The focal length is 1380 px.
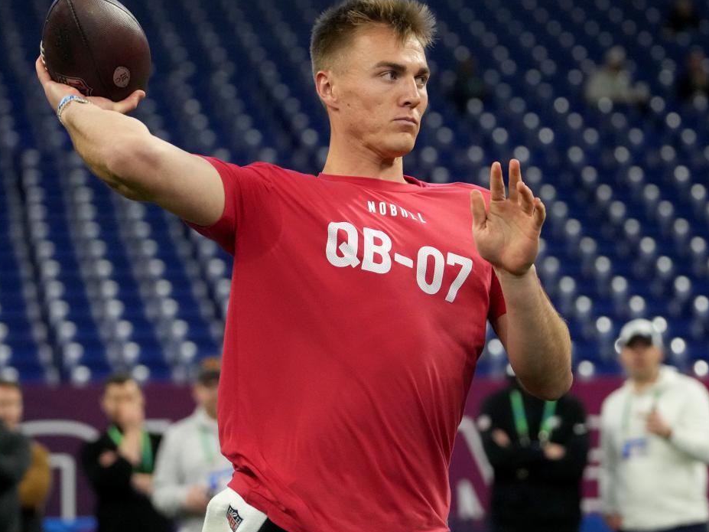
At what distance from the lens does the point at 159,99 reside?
16.6m

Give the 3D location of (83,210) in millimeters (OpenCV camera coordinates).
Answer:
(-2808, -571, 14297)

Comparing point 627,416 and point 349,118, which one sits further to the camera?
point 627,416

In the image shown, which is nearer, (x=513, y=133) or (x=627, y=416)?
(x=627, y=416)

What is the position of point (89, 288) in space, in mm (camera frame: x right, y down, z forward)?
(-2531, 212, 13188)

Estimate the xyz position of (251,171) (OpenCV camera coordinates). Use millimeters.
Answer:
(-206, -188, 2756)

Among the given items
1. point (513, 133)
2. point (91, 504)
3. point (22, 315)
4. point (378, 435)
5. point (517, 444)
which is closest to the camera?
point (378, 435)

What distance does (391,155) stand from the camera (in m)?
2.92

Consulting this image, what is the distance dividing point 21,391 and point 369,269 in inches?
277

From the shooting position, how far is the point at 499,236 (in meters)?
2.64

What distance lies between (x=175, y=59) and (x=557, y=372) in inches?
606

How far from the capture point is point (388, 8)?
291 cm

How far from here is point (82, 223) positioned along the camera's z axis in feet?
46.4

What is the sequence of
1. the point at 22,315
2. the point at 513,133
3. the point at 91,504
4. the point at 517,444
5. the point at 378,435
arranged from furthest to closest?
1. the point at 513,133
2. the point at 22,315
3. the point at 91,504
4. the point at 517,444
5. the point at 378,435

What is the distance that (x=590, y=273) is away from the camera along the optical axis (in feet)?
46.1

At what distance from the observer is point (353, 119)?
2.91 meters

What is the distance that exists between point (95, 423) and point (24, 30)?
1002 cm

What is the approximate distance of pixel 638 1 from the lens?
20.4 metres

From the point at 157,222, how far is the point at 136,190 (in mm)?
12228

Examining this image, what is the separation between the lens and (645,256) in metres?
14.4

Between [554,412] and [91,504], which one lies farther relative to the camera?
[91,504]

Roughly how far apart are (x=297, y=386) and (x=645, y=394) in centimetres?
532

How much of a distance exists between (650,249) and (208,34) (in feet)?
23.6
